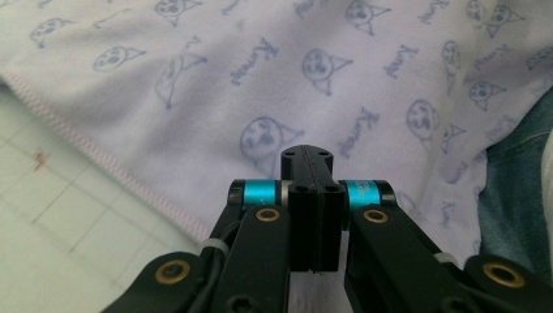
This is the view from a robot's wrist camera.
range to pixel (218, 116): 13.9 cm
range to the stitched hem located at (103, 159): 13.0 cm
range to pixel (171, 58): 16.1 cm
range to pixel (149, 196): 12.0 cm
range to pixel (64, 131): 13.9 cm
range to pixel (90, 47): 16.6 cm
